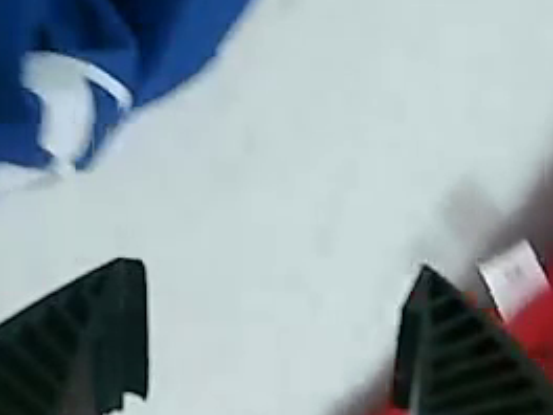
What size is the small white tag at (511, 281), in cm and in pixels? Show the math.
Actual size ≈ 1.4 cm
Endpoints: (491, 292), (542, 267)
Size in pixels = √((542 - 491)² + (292 - 267)²) = 57 px
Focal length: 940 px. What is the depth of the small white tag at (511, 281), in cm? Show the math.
Depth = focal length × actual size / size in pixels = 940 × 1.4 / 57 = 23.1 cm
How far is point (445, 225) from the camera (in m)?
0.255
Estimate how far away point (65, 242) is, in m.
0.238
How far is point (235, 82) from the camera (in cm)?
24.2
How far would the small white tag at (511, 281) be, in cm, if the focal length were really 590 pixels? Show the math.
Depth = focal length × actual size / size in pixels = 590 × 1.4 / 57 = 14.5 cm
